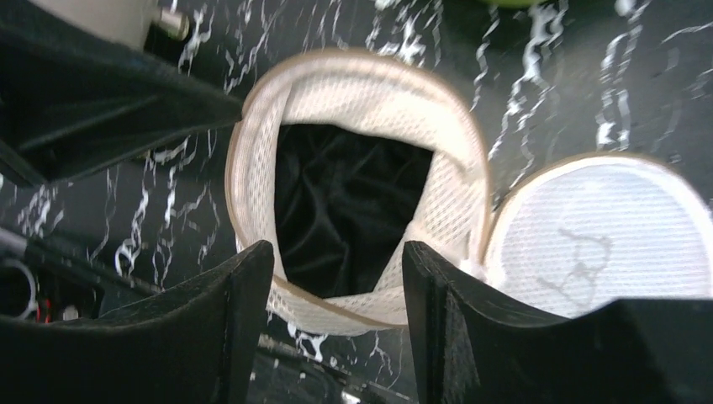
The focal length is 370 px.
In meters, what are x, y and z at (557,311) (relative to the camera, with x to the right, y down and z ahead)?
(0.133, 0.070, 0.241)

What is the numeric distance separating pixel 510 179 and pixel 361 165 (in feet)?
0.384

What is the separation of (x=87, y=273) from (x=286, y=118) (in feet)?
1.063

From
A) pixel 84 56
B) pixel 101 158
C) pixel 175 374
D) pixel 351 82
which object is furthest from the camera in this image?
pixel 351 82

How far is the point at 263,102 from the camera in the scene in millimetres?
201

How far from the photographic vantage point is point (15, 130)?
0.119 m

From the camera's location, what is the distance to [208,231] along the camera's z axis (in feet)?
1.138

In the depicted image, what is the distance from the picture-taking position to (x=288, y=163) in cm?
26.2

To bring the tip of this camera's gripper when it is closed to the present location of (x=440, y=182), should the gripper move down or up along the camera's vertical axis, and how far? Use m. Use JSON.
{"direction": "up", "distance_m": 0.031}

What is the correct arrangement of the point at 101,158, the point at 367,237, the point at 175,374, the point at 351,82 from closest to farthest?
the point at 175,374
the point at 101,158
the point at 351,82
the point at 367,237

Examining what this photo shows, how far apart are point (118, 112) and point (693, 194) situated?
1.059 ft

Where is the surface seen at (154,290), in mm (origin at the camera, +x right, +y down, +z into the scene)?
(-202, 85, 361)

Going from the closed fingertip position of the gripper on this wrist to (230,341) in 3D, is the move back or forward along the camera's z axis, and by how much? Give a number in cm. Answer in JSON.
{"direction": "back", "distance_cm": 5.6}

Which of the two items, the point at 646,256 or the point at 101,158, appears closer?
the point at 101,158

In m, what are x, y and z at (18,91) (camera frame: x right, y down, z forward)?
(-0.110, -0.037, 0.117)

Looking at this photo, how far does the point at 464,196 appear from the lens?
218 millimetres

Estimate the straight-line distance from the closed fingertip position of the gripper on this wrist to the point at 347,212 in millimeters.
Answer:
105

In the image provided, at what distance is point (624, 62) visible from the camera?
0.855 ft

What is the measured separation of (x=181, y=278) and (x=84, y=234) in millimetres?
135

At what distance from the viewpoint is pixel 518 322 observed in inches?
2.44

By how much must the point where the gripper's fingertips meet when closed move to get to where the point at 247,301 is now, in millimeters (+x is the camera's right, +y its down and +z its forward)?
(-24, 11, -41)

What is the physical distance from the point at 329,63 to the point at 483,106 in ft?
0.450

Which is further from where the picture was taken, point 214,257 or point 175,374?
point 214,257

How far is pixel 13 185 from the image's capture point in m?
0.424

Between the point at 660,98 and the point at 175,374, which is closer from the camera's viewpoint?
the point at 175,374

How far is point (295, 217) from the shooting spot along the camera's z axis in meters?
0.259

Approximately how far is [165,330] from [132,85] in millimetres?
104
